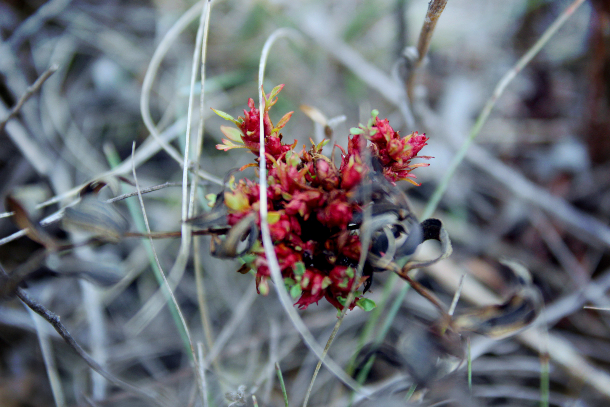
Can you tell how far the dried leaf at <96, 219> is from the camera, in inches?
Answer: 3.9 inches.
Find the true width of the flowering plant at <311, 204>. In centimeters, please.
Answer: 5.3 centimeters.
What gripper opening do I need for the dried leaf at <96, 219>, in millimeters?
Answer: 9 millimeters.
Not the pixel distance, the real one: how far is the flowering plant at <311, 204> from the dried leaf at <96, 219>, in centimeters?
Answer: 5.3 centimeters.
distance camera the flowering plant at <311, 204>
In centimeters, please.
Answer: 10.0 centimeters.
